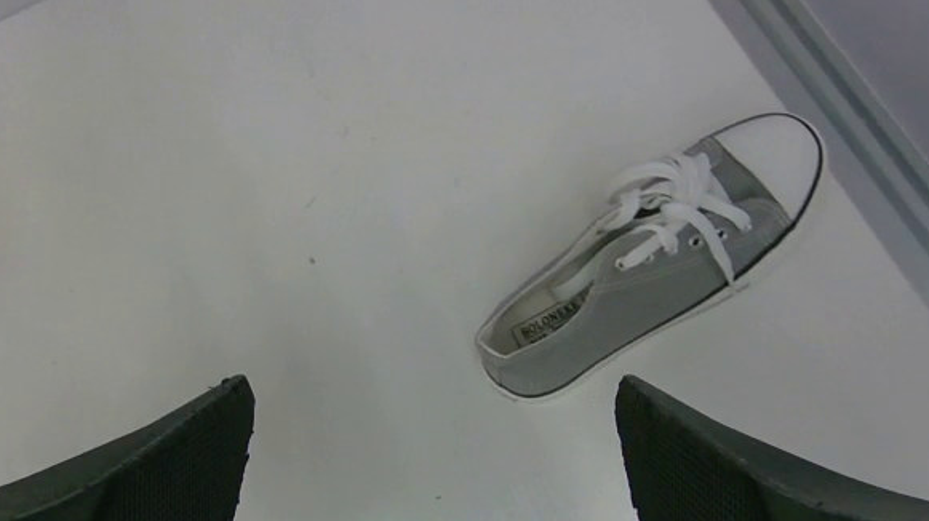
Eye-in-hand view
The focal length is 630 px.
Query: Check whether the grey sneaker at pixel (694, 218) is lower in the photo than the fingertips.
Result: no
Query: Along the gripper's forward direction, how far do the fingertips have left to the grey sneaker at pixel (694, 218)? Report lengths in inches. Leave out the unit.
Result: 6.7
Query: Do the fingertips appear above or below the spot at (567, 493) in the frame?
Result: above
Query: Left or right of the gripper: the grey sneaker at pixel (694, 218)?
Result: right
